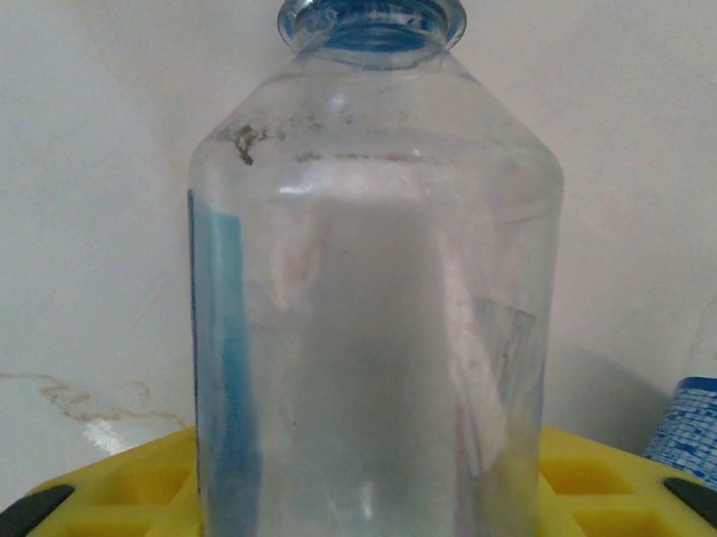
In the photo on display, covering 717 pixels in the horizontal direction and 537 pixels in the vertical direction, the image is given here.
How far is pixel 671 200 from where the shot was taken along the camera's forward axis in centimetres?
12.8

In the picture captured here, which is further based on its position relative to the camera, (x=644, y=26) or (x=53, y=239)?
(x=644, y=26)

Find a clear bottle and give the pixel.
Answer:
(369, 310)

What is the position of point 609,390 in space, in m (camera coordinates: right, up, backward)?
(0.067, -0.033, -0.124)

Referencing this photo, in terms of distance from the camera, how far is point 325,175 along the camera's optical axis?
57mm

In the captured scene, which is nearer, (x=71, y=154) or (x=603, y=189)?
(x=71, y=154)

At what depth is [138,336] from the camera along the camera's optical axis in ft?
0.34

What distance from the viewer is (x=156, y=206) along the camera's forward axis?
0.344 feet

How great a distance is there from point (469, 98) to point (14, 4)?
10.7cm

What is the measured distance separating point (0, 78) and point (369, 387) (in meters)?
0.11

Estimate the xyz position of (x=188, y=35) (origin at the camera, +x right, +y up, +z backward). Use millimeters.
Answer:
(-40, 55, -107)

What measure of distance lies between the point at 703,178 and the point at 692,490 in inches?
4.08

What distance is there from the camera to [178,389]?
105mm

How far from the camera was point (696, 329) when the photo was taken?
12.9 cm

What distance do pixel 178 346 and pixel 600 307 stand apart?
0.354 feet

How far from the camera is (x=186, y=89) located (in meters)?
0.11

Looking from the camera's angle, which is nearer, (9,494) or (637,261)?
(9,494)

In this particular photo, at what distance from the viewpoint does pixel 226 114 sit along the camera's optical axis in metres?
0.11
